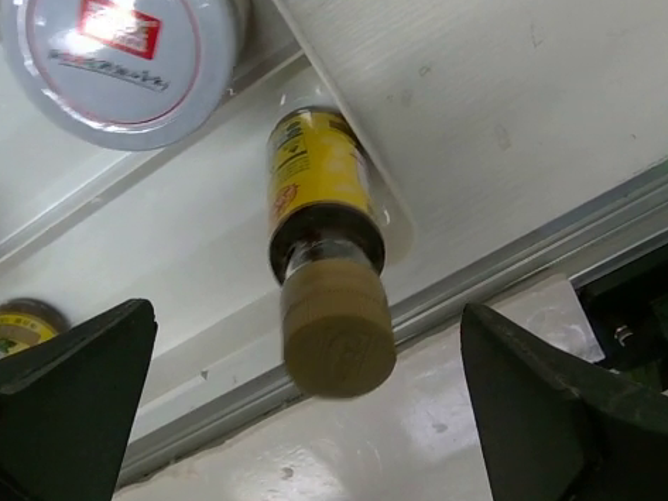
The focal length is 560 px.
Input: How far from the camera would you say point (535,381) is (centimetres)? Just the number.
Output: 9.6
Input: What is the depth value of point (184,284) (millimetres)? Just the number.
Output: 300
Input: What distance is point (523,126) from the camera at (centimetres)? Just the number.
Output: 27.2
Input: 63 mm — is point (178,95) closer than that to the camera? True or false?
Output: False
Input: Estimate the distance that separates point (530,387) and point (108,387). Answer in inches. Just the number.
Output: 3.4
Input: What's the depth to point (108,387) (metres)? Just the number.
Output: 0.120
